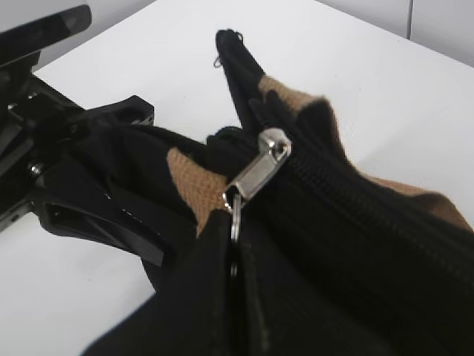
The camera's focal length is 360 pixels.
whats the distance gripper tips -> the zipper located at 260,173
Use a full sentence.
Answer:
The gap between the jaw tips and the zipper located at 260,173 is about 30 mm.
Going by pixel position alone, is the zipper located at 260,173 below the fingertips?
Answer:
No.
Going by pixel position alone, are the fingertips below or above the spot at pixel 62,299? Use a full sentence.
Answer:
In the photo, the fingertips are above the spot at pixel 62,299.
